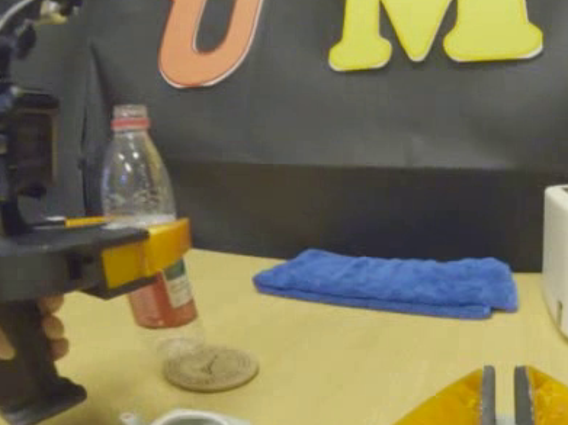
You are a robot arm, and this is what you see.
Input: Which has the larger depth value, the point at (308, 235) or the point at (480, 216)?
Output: The point at (308, 235).
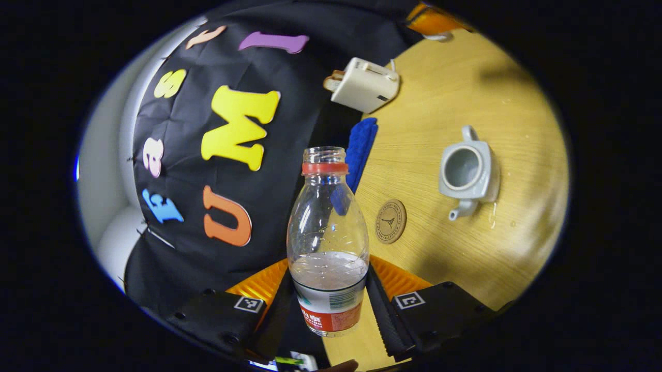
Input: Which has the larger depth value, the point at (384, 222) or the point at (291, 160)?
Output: The point at (291, 160).
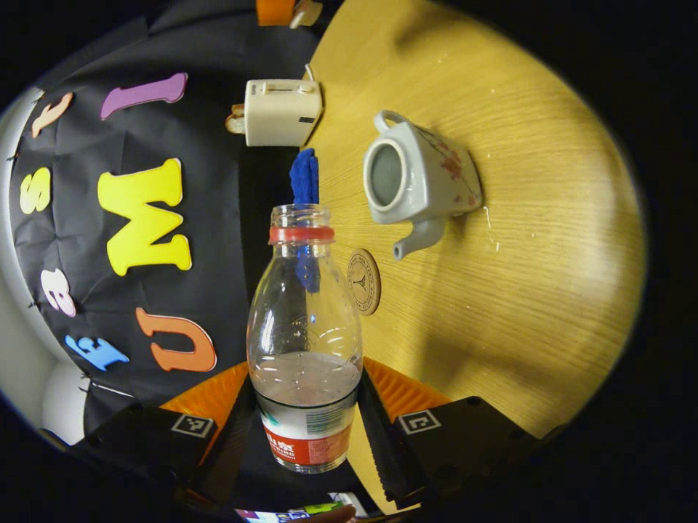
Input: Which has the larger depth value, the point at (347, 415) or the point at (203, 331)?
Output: The point at (203, 331).
